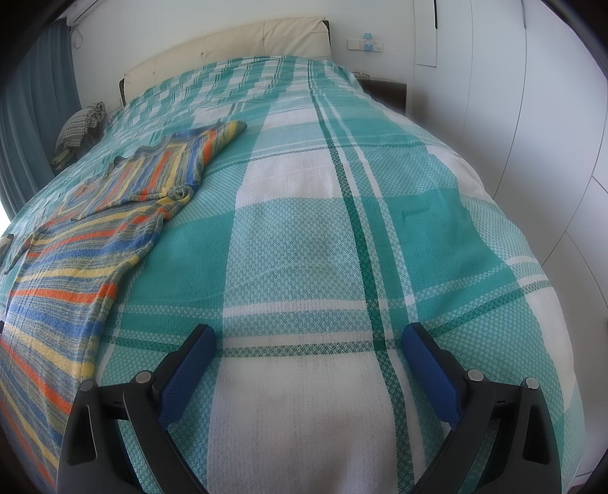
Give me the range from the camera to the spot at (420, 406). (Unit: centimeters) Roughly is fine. 7 centimeters
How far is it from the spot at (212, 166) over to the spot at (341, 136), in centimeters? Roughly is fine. 14 centimeters
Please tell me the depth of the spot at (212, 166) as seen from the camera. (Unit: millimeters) 211 millimeters
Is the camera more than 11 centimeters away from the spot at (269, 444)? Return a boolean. false
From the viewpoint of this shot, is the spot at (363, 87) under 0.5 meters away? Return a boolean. false
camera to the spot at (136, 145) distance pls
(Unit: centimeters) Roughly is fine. 36 centimeters
